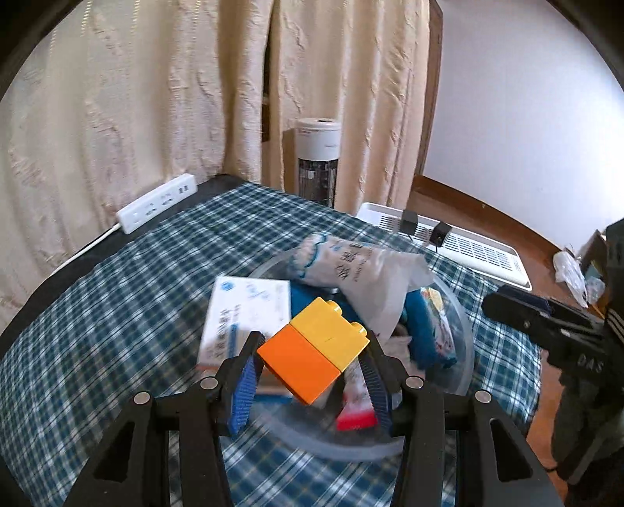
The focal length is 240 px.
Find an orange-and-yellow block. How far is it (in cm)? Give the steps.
Pixel: (316, 347)
Edges: (290, 321), (340, 373)
Span in the image = √((340 − 290)² + (373 − 321)²) = 72 px
Real span ≈ 3.1 cm
Depth = focal length × real span / span in the image = 240 × 3.1 / 72 = 10.3 cm
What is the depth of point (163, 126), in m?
0.327
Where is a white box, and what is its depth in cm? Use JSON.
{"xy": [246, 312], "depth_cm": 17.3}
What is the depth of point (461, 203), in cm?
213.7
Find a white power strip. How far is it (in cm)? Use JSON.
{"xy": [158, 203], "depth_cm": 39.0}
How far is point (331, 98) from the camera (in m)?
0.532
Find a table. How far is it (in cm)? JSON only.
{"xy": [117, 351], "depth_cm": 19.1}
